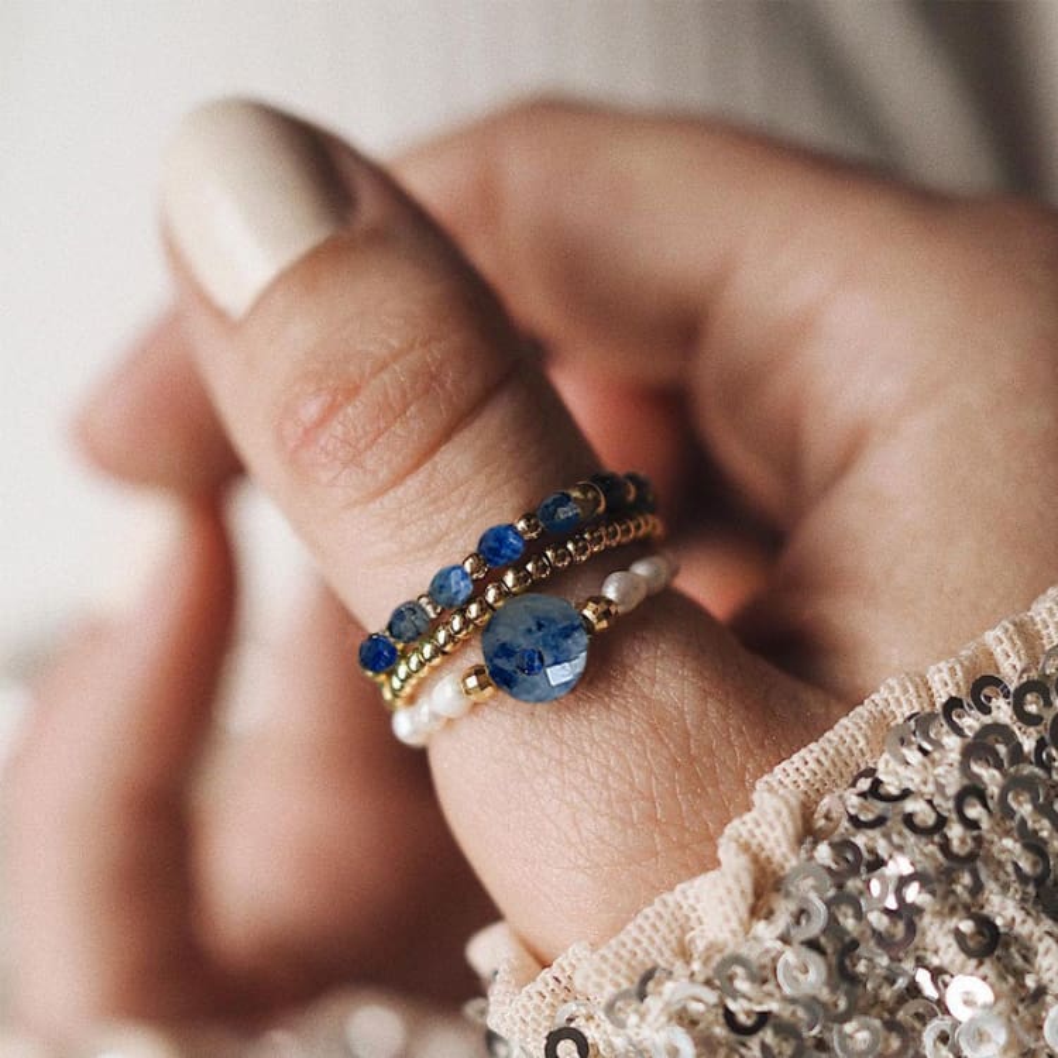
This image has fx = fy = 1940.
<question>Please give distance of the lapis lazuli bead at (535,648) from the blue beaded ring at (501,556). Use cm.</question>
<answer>0.7 centimeters.</answer>
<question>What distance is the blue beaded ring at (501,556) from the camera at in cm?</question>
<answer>12.5 centimeters.</answer>
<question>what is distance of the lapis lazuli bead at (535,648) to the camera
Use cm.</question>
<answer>12.2 centimeters.</answer>
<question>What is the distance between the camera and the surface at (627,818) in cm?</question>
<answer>12.5 centimeters.</answer>
